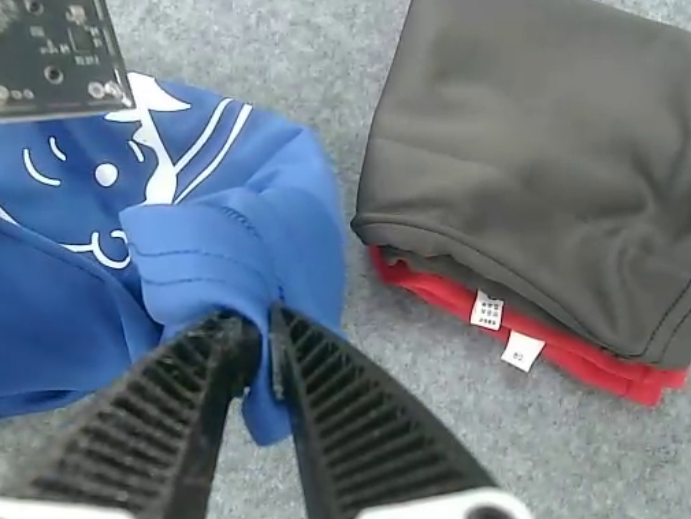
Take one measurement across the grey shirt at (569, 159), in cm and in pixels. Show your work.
True size ≈ 13.9 cm
Opposite edges: (513, 309), (625, 13)
Apparent size = √((625 − 513)² + (309 − 13)²) = 316 px
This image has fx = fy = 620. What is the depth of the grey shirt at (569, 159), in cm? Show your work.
Distance from the camera = focal length × true size / apparent size = 620 × 13.9 / 316 = 27.3 cm
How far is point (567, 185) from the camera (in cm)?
26.1
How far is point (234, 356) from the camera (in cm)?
12.1
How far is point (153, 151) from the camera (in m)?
0.253
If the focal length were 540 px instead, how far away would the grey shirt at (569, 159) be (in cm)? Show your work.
Distance from the camera = focal length × true size / apparent size = 540 × 13.9 / 316 = 23.8 cm
